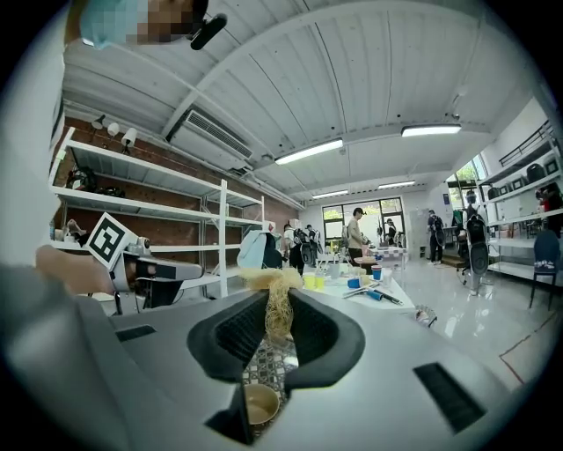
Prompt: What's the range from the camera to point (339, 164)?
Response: 304 cm

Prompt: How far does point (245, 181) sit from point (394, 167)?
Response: 399 cm

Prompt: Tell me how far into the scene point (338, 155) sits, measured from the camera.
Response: 268 cm

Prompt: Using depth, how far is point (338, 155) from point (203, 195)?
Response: 288 cm

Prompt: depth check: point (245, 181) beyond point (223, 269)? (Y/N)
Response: Y

